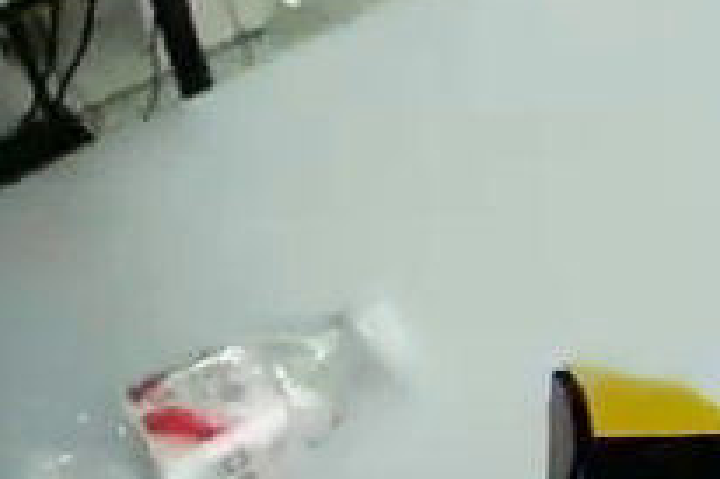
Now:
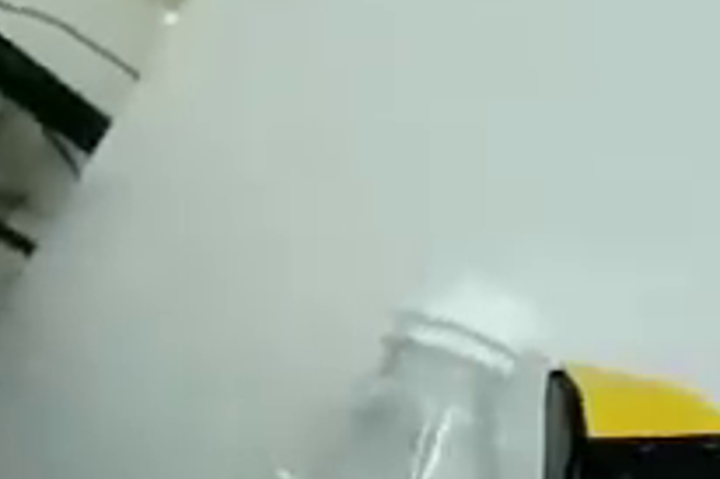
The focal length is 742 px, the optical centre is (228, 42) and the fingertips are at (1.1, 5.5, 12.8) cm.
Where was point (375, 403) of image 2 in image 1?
[303, 344]
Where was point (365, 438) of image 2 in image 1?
[299, 352]
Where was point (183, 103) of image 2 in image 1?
[281, 103]
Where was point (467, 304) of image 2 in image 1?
[375, 329]
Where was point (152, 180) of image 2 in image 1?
[230, 140]
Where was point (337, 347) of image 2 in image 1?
[292, 303]
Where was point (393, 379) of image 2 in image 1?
[320, 337]
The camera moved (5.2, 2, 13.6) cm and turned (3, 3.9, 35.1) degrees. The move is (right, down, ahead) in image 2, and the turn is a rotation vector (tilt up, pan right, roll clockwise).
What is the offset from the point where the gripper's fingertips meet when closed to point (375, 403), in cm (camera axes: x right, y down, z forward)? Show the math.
In image 1: (303, 344)
Lens distortion: too large to triangulate
Depth by eye ≈ 14.0 cm
Right of the camera ≈ 3.1 cm
Down from the camera ≈ 7.6 cm
Offset = (right, down, depth) − fingertips = (3.1, 7.6, 14.0) − (1.1, 5.5, 12.8) = (2.0, 2.1, 1.2) cm
If I closed now, would that point be between the fingertips? no
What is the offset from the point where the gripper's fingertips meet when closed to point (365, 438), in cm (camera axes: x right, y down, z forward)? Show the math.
In image 1: (299, 352)
Lens distortion: too large to triangulate
Depth by eye ≈ 13.4 cm
Right of the camera ≈ 2.8 cm
Down from the camera ≈ 8.1 cm
Offset = (right, down, depth) − fingertips = (2.8, 8.1, 13.4) − (1.1, 5.5, 12.8) = (1.7, 2.6, 0.6) cm
If I closed now, would that point be between the fingertips? no
